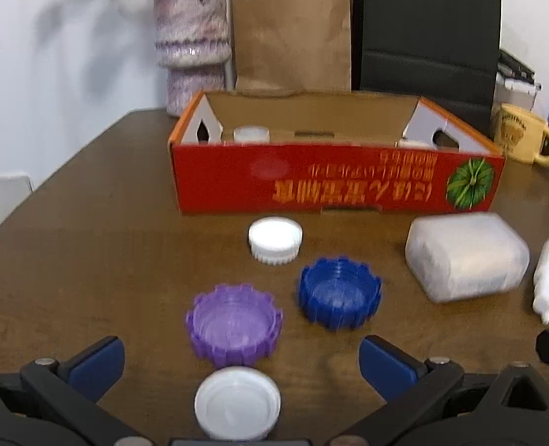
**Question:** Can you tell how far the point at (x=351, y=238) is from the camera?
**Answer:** 30.5 cm, roughly.

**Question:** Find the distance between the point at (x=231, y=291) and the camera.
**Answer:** 21.7 cm, roughly.

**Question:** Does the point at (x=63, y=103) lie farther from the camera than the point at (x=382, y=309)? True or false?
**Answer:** true

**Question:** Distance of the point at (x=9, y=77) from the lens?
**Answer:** 65.3 cm, roughly.

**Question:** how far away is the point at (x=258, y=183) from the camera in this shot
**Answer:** Roughly 31.7 cm.

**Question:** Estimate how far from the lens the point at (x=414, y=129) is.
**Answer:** I'd say 50.5 cm.

